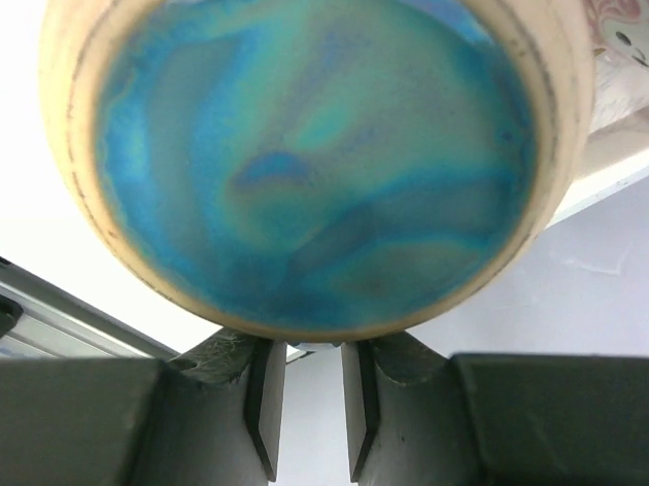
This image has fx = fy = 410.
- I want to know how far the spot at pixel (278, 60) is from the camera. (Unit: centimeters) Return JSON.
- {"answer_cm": 6.1}
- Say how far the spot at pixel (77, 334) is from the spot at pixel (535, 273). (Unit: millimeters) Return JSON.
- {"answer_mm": 304}
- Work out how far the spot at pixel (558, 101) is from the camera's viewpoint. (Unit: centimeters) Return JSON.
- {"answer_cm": 6.7}
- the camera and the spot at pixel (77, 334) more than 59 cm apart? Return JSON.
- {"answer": false}
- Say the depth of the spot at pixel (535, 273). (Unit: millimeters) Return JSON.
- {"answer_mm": 264}
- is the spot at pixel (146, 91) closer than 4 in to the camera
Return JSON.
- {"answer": true}
